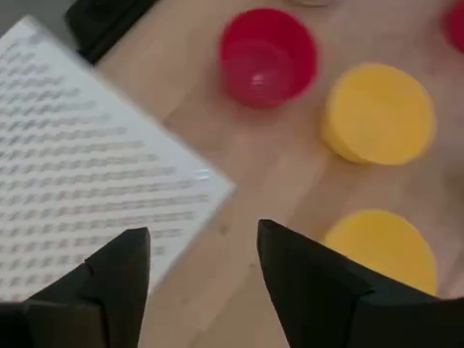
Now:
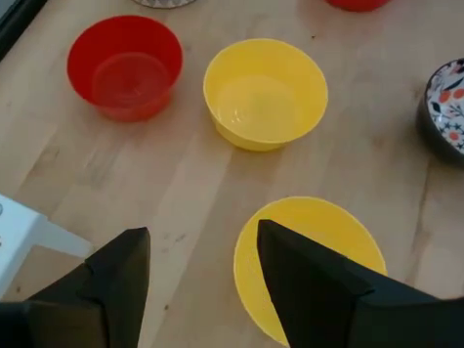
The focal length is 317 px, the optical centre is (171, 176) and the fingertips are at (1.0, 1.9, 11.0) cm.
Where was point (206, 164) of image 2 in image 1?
[305, 162]
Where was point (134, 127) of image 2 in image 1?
[251, 113]
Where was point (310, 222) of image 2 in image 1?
[383, 234]
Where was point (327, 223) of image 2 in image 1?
[399, 238]
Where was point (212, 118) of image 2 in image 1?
[324, 126]
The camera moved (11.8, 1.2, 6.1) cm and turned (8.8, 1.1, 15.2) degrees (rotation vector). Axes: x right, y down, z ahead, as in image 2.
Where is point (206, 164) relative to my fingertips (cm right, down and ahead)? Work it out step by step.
Same point in image 1: (305, 162)
Lens distortion: small
Without the rotation = (305, 162) rotated by (-8.8, -1.1, -15.2) degrees = (296, 177)
Shift in x = 296 - 206 = 90 px
Pixels from centre = 296 - 171 = 125 px
Depth = (focal length * move right - pixels from centre * move ahead) / shift = (317 * 11.8 - 125 * 6.1) / 90 = (3740.6 - 762.5) / 90 = 2978.1 / 90 = 33.1 cm
Right of the camera = (x - centre x) * depth / focal length = (206 - 171) * 33.1 / 317 = 3.7 cm
Down from the camera = (y - centre y) * depth / focal length = (164 - 176) * 33.1 / 317 = -1.3 cm
Offset = (right, down, depth) - fingertips = (3.7, -1.3, 33.1) - (1.0, 1.9, 11.0) = (2.7, -3.2, 22.1) cm
Between the fingers? no
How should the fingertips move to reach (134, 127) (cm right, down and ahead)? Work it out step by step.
Same point in image 1: (251, 113)
Lens distortion: small
Without the rotation = (251, 113) rotated by (-8.8, -1.1, -15.2) degrees = (230, 145)
Shift in x = 230 - 134 = 96 px
Pixels from centre = 230 - 171 = 59 px
Depth = (focal length * move right - pixels from centre * move ahead) / shift = (317 * 11.8 - 59 * 6.1) / 96 = (3740.6 - 359.9) / 96 = 3380.7 / 96 = 35.2 cm
Right of the camera = (x - centre x) * depth / focal length = (134 - 171) * 35.2 / 317 = -4.1 cm
Down from the camera = (y - centre y) * depth / focal length = (127 - 176) * 35.2 / 317 = -5.4 cm
Offset = (right, down, depth) - fingertips = (-4.1, -5.4, 35.2) - (1.0, 1.9, 11.0) = (-5.1, -7.3, 24.2) cm
Between the fingers? no
